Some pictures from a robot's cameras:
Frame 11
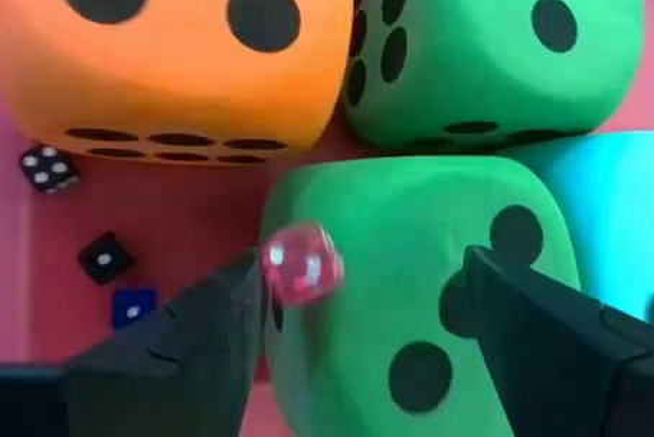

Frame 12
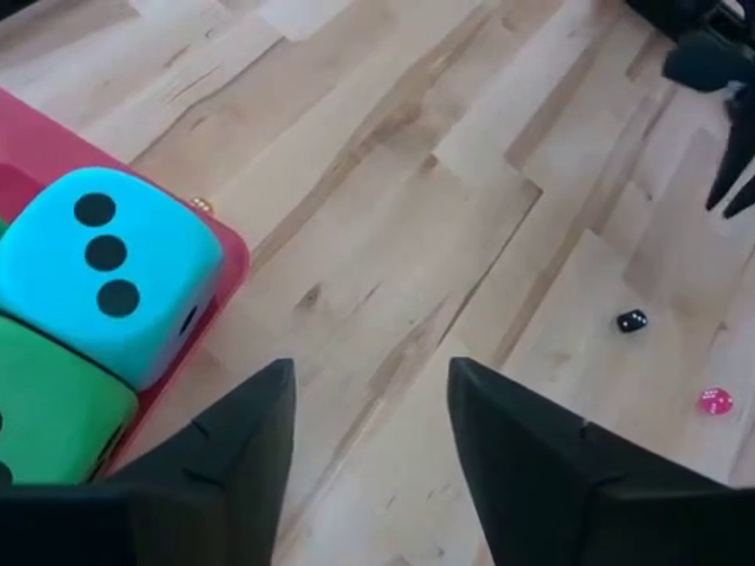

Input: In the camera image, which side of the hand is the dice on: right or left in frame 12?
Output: left
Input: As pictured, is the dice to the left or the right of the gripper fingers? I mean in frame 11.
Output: right
